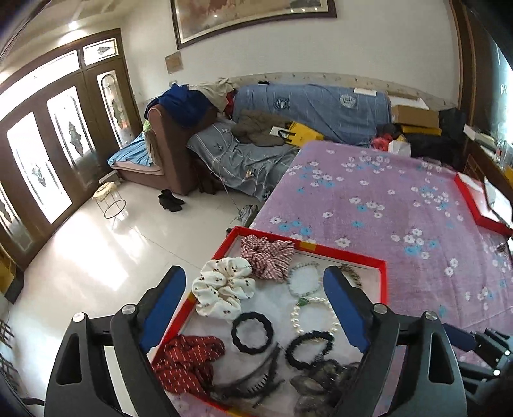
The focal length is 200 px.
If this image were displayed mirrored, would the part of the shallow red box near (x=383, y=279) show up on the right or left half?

left

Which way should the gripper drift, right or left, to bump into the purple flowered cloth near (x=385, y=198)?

right

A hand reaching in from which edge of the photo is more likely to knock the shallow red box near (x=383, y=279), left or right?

right

